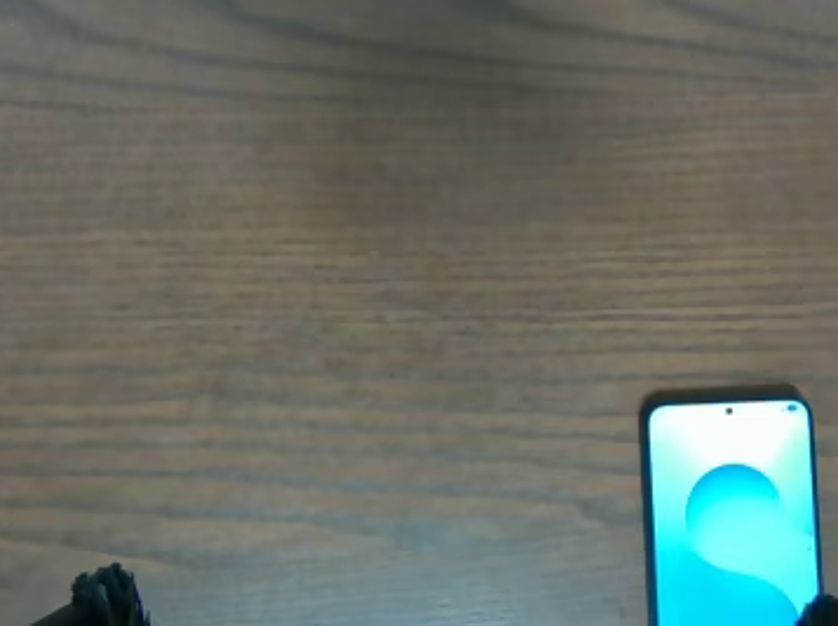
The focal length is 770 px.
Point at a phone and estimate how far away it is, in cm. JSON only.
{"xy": [728, 439], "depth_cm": 32.5}
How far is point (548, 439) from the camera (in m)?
0.326
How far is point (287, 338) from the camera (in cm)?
31.7
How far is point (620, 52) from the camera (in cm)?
34.1
